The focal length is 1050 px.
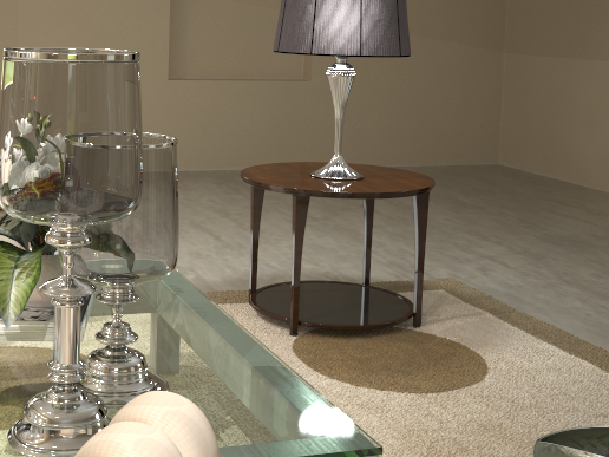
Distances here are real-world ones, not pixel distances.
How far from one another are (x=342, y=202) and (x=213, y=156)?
1.31 m

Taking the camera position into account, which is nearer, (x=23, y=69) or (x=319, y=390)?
(x=23, y=69)

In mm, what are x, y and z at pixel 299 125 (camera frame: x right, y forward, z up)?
(-36, 7235, 709)

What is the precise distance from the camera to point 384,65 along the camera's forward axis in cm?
740

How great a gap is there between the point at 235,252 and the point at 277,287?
82cm

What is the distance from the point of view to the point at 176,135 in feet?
22.6

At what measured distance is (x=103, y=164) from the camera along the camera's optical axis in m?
1.68

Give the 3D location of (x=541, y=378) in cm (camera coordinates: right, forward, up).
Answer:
(70, 326, -44)

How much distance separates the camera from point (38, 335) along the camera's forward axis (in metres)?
2.37

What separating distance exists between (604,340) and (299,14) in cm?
151

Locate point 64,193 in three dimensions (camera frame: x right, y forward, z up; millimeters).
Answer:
(-386, 1663, 55)

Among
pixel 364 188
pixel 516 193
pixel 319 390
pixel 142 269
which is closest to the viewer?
pixel 142 269

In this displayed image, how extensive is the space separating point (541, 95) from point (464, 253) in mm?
2846

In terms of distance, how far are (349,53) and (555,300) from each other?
1.42m

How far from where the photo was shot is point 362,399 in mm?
2993

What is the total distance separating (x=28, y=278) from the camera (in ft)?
7.48

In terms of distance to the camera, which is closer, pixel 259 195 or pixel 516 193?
pixel 259 195

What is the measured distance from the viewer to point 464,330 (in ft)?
12.1

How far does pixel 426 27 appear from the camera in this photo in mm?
7474

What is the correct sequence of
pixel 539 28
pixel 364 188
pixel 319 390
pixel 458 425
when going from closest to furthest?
pixel 458 425 < pixel 319 390 < pixel 364 188 < pixel 539 28

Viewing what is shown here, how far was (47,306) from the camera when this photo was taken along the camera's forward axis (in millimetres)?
2463

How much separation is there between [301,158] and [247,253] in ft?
8.74

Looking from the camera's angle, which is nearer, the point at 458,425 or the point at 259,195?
the point at 458,425
